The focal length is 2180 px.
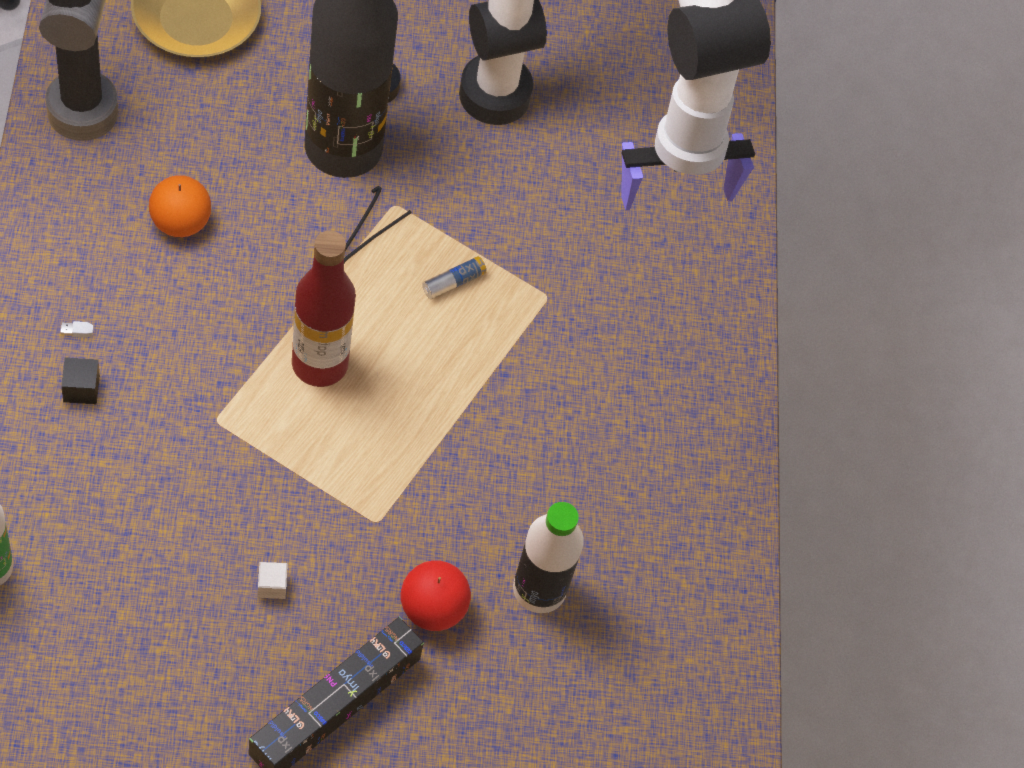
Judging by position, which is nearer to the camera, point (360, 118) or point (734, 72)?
point (734, 72)

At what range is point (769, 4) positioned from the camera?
2621mm

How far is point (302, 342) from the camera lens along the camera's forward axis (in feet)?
7.304

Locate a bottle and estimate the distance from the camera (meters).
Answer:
[324, 315], 2.168 meters

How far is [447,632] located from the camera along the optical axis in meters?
2.174

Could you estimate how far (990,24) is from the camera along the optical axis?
370.4 cm

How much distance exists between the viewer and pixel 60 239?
2343 mm

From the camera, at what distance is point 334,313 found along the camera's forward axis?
2169mm

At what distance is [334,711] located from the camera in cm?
207.1

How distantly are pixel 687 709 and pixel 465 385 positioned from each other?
0.419m

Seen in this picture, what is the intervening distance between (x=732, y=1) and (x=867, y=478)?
1.511m

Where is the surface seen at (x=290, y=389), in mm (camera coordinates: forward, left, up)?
(2286, 232, -6)

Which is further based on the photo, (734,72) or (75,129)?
(75,129)

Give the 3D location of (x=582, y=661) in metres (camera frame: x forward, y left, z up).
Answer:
(2.176, -0.070, -0.277)

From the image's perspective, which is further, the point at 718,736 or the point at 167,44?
the point at 167,44

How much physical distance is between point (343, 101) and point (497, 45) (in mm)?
186

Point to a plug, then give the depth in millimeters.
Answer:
(77, 329), 2280 millimeters

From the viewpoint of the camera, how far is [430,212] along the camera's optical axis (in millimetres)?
2417

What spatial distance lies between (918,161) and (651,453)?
1.413 m
